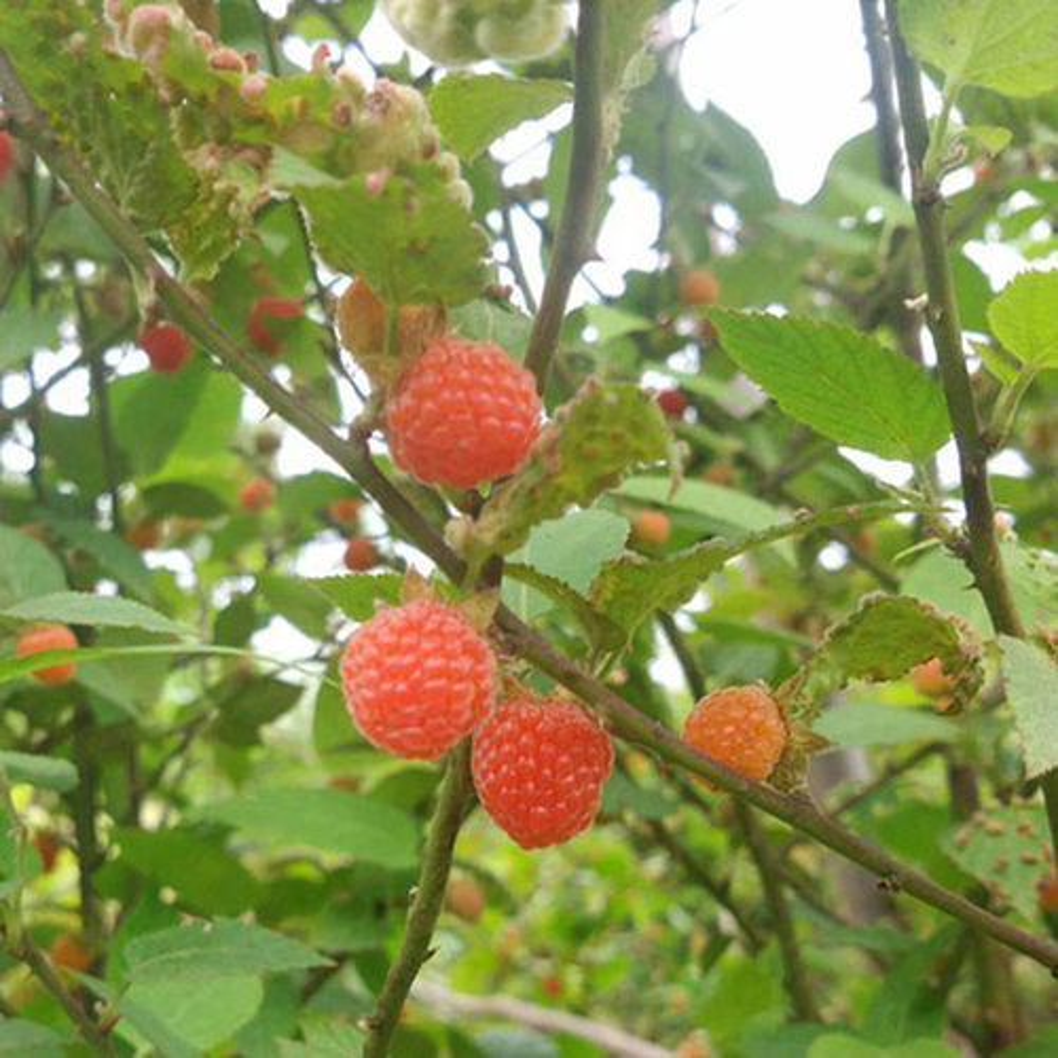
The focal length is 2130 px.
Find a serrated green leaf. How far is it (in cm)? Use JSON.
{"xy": [838, 384], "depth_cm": 25.4}
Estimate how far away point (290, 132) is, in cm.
20.8
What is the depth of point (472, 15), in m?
0.23
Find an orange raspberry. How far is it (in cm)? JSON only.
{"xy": [739, 731], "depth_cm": 23.0}
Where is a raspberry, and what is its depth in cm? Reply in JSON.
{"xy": [417, 678], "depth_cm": 20.2}
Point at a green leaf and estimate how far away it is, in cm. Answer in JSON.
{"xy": [697, 563], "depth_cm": 22.4}
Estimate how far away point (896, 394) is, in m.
0.25
